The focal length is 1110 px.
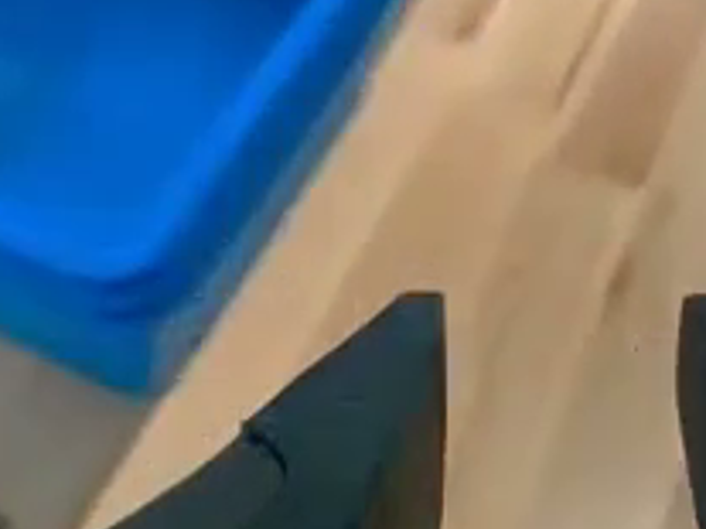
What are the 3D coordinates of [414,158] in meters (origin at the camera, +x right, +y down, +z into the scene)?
(0.026, -0.043, 0.447)

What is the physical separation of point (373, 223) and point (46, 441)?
21.9 centimetres

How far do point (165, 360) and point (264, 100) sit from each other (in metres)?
0.058

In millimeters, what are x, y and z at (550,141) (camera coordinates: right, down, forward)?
(83, -51, 450)

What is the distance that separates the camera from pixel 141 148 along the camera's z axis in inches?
10.26

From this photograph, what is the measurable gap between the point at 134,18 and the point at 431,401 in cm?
21.0

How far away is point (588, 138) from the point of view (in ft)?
1.480

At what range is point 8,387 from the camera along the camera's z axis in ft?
0.768

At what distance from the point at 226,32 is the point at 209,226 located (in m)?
0.110

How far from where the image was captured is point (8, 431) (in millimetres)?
229

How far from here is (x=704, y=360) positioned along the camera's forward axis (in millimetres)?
93

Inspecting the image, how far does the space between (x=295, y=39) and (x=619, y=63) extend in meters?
0.322

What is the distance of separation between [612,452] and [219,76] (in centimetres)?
19.7

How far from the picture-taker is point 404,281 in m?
0.416

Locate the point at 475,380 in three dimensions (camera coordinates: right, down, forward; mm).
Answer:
(44, 40, 394)

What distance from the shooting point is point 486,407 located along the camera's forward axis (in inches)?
15.28

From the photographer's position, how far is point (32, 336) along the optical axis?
22.4 centimetres

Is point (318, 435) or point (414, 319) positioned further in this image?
point (414, 319)

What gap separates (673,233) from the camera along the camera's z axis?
425 mm
